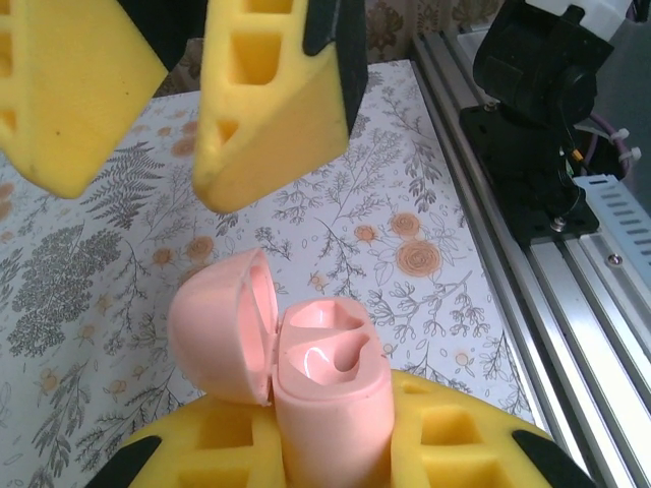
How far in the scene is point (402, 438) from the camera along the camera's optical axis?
0.06 m

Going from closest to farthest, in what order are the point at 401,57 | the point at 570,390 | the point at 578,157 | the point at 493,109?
the point at 570,390 → the point at 578,157 → the point at 493,109 → the point at 401,57

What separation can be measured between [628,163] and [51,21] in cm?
46.5

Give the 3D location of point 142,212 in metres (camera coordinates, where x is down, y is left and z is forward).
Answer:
(-0.035, 0.206, 0.437)

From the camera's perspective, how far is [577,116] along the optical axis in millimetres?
315

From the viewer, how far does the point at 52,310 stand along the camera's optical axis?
0.37 metres

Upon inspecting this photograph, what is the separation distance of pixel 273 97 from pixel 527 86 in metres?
0.29

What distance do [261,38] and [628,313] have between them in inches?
13.36

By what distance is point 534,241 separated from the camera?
343mm

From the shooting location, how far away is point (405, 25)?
588 mm

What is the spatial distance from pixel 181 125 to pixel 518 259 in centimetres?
44.7

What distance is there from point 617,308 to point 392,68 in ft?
1.35

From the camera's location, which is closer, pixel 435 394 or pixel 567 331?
pixel 435 394

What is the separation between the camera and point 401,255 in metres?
0.36

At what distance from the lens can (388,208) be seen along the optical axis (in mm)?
394

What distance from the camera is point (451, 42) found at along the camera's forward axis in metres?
0.57

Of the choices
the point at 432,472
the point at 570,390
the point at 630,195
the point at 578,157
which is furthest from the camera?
the point at 578,157

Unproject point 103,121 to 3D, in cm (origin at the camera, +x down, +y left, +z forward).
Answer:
(-3.3, 6.0, 10.5)

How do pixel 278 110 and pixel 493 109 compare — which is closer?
pixel 278 110

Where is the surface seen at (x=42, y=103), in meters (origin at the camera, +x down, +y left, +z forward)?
(-0.031, 0.063, 0.086)

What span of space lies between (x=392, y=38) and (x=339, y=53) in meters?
0.60

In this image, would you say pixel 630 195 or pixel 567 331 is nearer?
pixel 567 331

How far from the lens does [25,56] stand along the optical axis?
83mm
